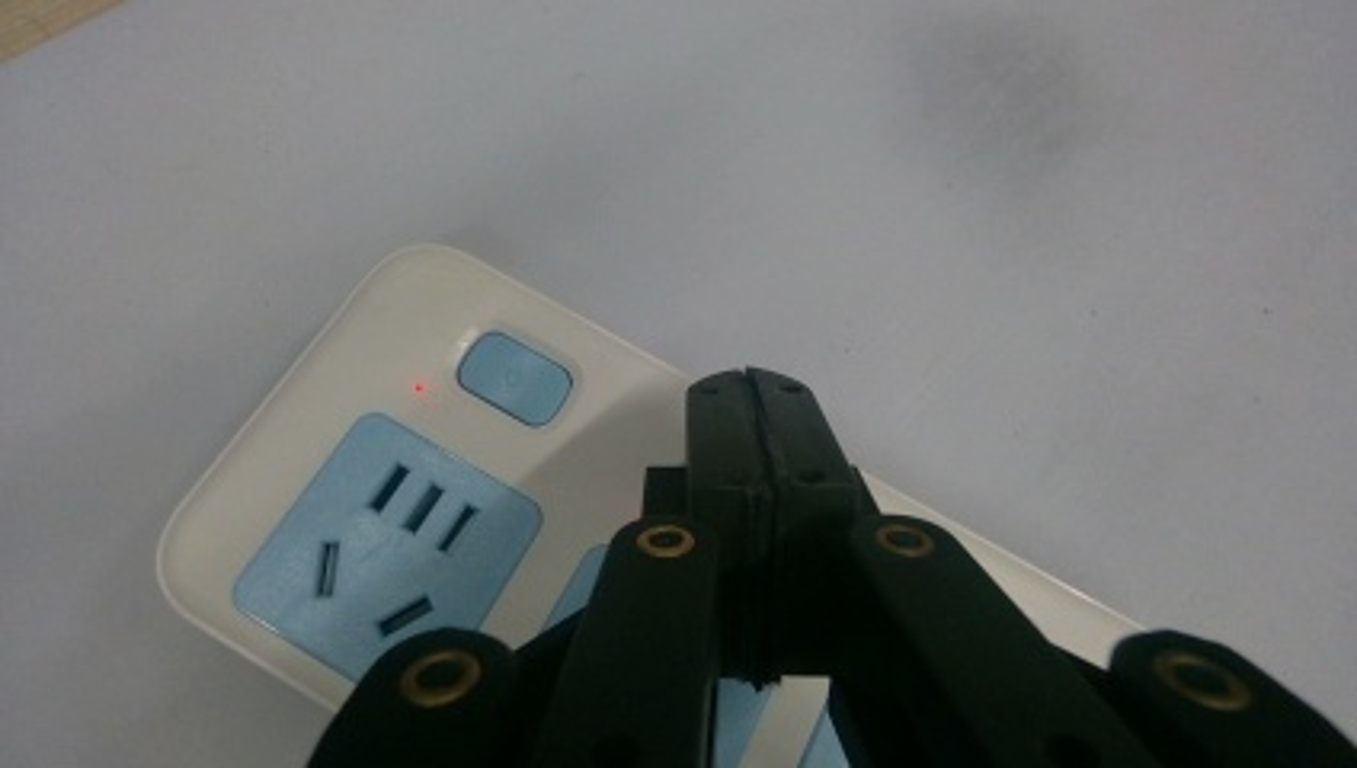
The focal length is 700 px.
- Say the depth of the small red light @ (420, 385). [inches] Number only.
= 4.4
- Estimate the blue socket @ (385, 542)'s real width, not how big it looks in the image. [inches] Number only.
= 1.3
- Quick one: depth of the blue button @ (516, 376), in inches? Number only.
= 4.5
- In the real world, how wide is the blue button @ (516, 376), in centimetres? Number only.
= 1.2
